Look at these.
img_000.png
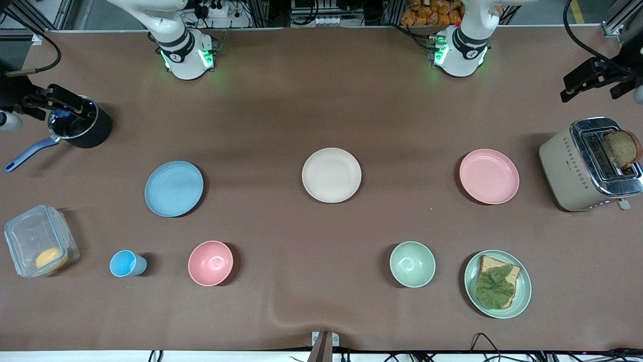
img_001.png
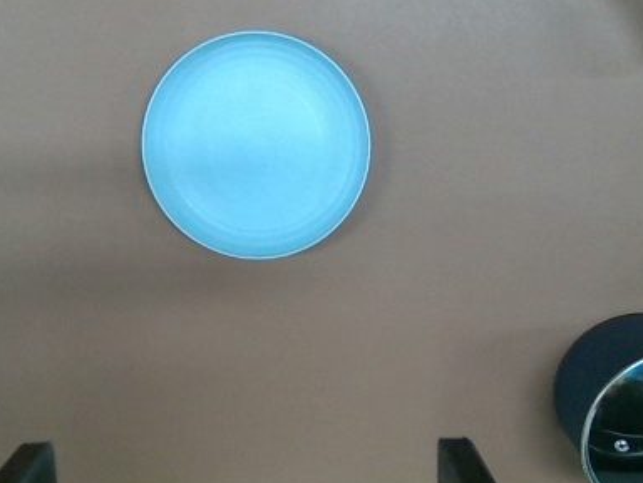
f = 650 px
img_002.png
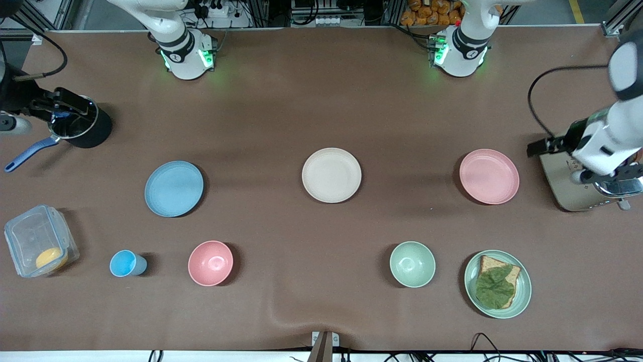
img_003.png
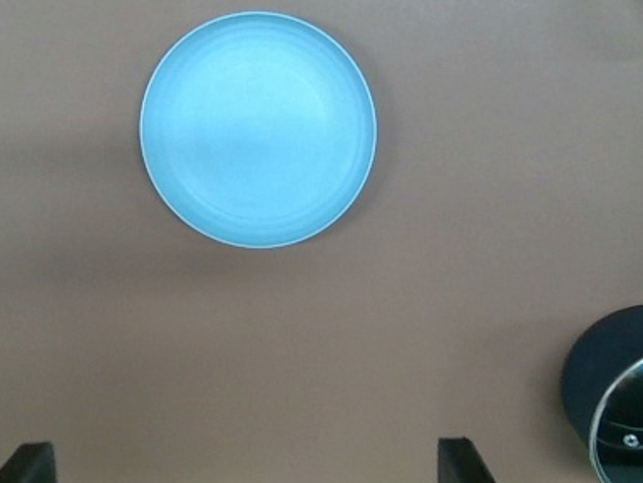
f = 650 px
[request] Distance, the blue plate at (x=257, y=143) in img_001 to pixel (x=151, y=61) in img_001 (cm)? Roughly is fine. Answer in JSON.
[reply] {"estimate_cm": 12}
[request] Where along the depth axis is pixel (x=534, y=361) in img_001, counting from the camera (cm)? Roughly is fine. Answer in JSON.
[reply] {"estimate_cm": 64}
